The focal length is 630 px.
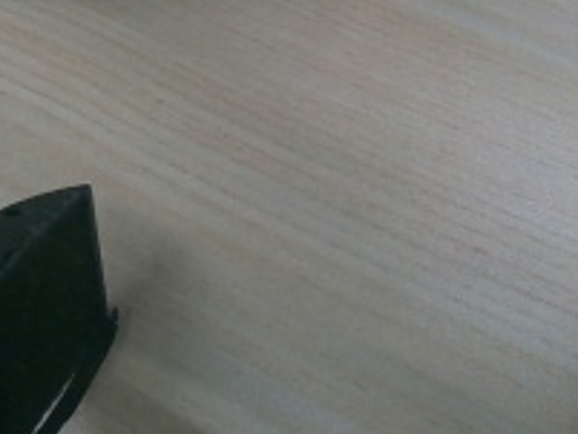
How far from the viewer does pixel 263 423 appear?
0.309ft

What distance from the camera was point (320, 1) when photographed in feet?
0.41

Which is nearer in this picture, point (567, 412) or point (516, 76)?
point (567, 412)

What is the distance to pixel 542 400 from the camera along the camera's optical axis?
0.298ft

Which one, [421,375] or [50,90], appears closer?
[421,375]

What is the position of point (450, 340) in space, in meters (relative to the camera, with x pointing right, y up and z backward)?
(0.025, -0.019, -0.096)

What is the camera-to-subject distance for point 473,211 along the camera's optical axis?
10.4 cm

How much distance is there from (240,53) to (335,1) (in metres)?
0.02

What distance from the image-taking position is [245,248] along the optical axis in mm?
105

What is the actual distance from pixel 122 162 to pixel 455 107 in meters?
0.06

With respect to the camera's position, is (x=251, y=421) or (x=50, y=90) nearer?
(x=251, y=421)

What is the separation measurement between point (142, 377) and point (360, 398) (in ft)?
0.11

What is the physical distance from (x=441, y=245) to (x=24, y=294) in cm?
6.2

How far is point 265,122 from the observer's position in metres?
0.11

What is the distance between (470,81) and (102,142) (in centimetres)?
6.8

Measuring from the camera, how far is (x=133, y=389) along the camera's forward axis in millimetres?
98

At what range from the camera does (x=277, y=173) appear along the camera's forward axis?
11.0cm

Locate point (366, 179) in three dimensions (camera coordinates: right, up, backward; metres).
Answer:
(0.014, 0.007, -0.108)

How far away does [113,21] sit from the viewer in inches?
4.96

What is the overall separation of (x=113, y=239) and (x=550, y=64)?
0.09 meters

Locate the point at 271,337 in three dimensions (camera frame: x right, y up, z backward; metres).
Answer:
(-0.002, -0.018, -0.099)
